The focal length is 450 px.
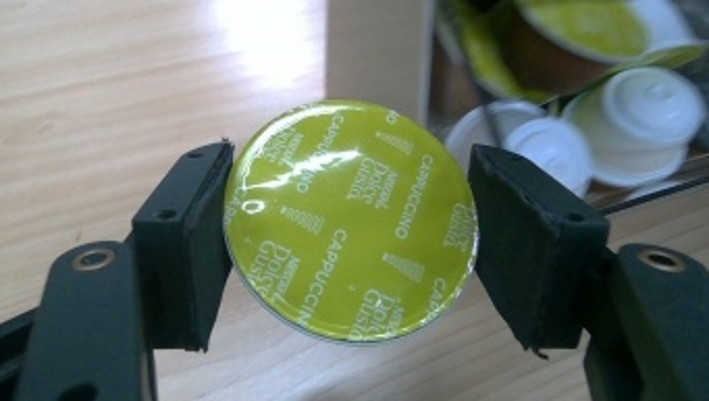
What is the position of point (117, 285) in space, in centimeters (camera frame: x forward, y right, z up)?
(6.3, -3.4, -1.2)

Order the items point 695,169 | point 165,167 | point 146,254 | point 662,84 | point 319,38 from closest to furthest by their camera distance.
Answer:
point 146,254 < point 662,84 < point 695,169 < point 165,167 < point 319,38

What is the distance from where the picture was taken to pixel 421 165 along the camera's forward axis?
88mm

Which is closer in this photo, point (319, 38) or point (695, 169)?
point (695, 169)

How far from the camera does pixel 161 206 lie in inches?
2.84

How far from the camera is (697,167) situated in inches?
8.24

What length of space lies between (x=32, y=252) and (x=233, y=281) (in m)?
0.10

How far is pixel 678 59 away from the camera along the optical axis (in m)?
0.20

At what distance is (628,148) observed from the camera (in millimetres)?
193

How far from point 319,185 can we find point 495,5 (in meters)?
0.15

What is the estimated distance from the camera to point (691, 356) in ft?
0.18

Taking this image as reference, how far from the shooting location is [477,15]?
0.626 ft

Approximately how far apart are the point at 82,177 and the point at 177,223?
0.21 m

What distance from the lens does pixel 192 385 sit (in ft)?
0.59

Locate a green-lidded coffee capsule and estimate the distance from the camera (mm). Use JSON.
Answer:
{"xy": [352, 219], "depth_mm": 81}

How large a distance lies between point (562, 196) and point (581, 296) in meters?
0.02

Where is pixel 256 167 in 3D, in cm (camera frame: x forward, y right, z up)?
(8.1, -1.8, 0.6)

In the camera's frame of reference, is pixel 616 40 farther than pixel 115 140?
No
